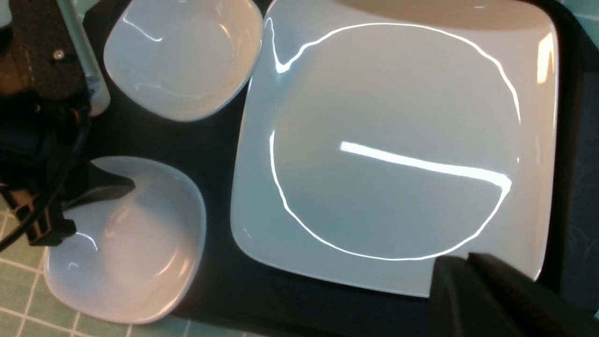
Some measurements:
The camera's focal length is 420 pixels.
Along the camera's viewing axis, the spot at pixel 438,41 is thirty-six centimetres out.
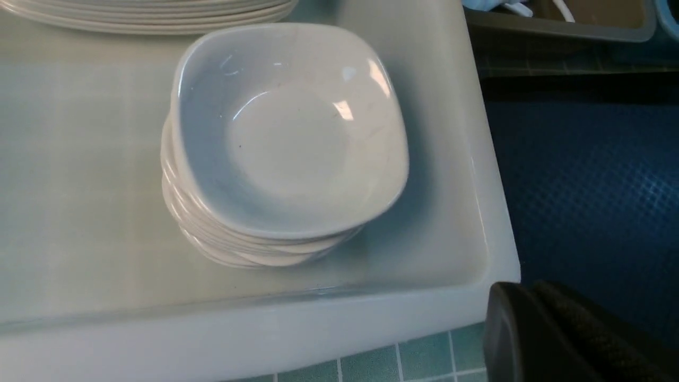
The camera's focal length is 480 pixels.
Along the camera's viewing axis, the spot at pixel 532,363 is nine centimetres out.
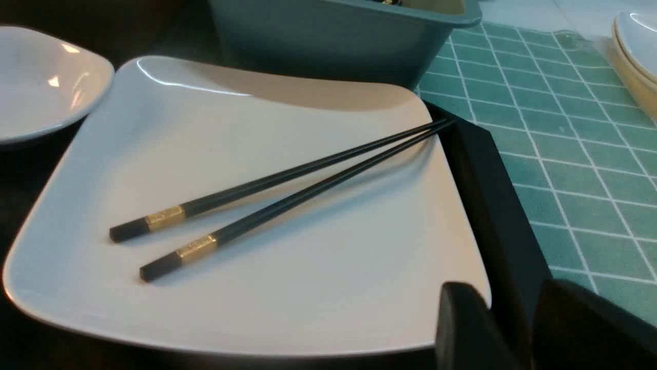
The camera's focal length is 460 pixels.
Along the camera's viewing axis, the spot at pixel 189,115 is thirty-three centimetres out.
